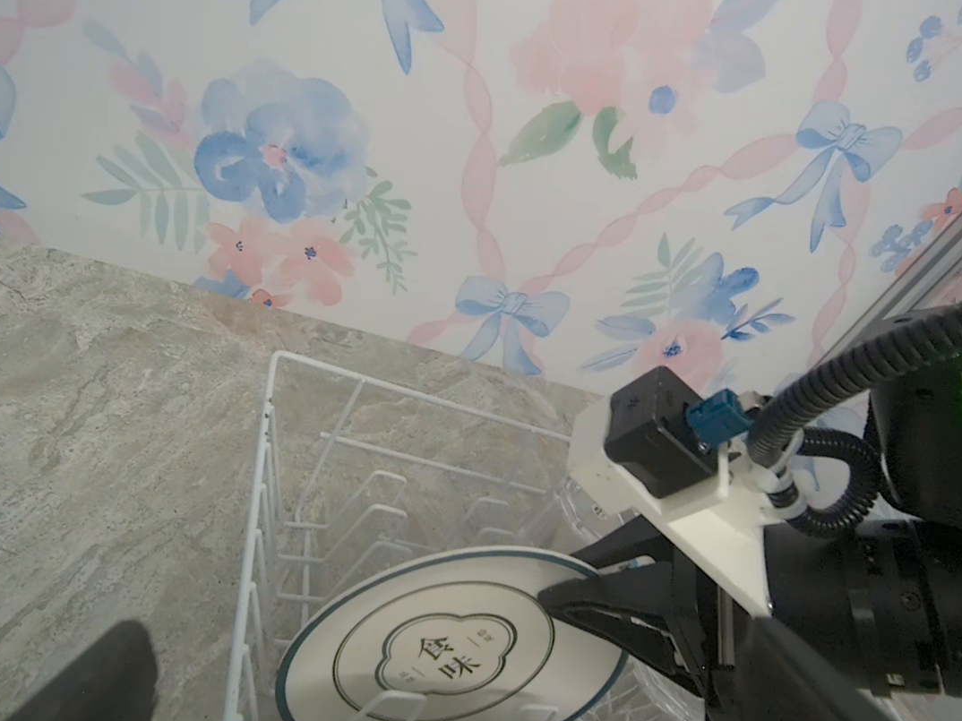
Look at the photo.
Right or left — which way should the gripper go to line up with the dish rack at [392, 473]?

left

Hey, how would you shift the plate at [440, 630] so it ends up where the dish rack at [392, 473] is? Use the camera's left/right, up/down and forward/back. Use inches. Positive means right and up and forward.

-1.7, +0.5, +9.0

